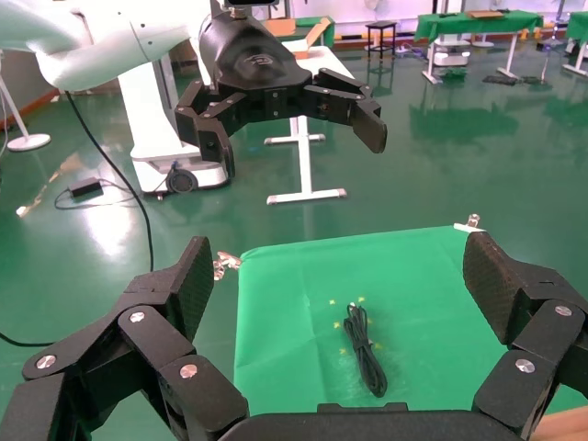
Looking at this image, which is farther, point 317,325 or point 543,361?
point 317,325

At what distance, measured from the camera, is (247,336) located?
0.735 m

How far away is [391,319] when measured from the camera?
2.462 feet

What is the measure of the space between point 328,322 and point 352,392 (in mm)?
151

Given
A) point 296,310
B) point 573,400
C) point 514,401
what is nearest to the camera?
point 514,401

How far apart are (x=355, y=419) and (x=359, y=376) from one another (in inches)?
24.88

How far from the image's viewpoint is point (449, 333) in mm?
714

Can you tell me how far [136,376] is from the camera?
100 millimetres

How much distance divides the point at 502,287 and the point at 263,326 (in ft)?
2.201

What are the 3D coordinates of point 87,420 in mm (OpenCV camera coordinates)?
(-47, 46, 93)

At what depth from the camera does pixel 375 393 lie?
61.8 centimetres

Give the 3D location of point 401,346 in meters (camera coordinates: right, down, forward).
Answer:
(0.189, 0.223, 0.694)

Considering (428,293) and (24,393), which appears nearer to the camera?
(24,393)

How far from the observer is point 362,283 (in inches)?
32.95

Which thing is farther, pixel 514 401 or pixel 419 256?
pixel 419 256

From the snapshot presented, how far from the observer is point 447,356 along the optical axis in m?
0.671

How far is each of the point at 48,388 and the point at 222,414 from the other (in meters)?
0.037

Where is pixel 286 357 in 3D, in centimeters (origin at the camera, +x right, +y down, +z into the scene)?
(-1.3, 23.7, 69.0)

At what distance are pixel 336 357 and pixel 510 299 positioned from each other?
609mm

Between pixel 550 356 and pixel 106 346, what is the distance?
10.1 cm

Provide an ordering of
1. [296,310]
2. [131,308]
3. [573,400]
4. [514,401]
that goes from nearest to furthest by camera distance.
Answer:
[514,401] < [131,308] < [573,400] < [296,310]

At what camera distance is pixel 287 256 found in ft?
3.041

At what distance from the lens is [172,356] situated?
88mm
